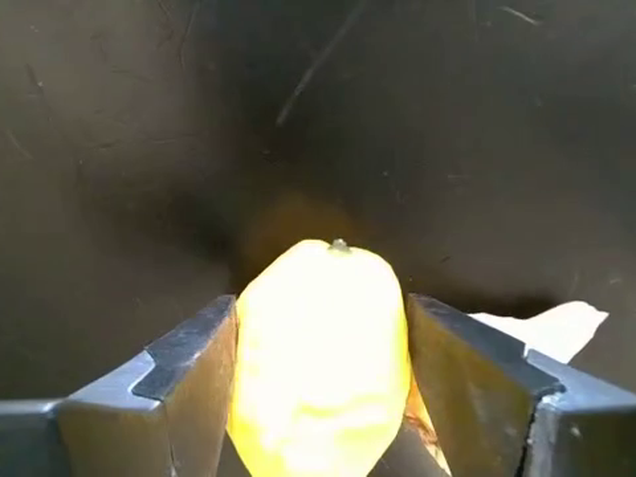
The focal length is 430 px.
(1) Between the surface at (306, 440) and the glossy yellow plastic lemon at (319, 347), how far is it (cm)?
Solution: 2 centimeters
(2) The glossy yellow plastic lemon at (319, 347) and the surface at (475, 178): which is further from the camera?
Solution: The surface at (475, 178)
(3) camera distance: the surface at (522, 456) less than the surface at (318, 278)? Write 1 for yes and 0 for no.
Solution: 1
